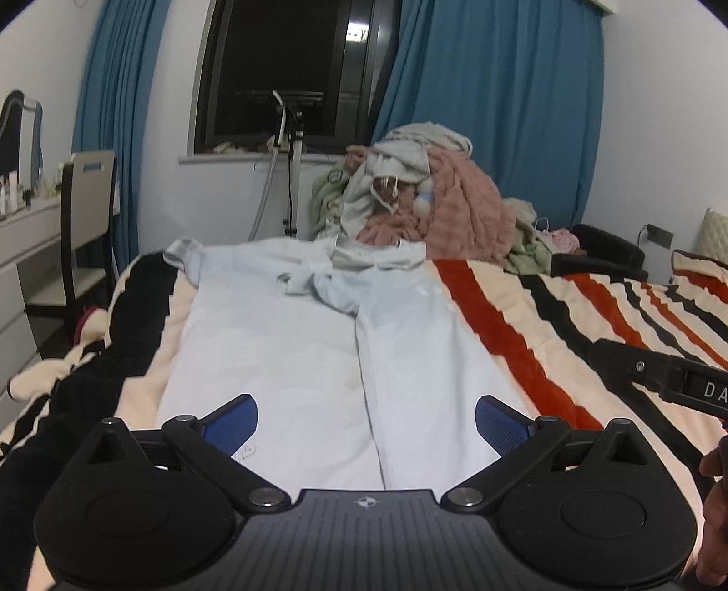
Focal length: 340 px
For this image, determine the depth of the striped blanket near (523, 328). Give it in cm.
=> Somewhere near 57.4 cm.
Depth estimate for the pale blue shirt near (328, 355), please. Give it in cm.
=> Somewhere near 39.6 cm.
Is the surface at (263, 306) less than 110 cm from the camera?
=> Yes
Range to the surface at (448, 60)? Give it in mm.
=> That's 1361 mm.
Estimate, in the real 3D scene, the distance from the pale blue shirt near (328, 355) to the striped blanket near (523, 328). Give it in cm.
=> They're about 37.5 cm apart.
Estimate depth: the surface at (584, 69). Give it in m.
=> About 1.378 m from the camera.
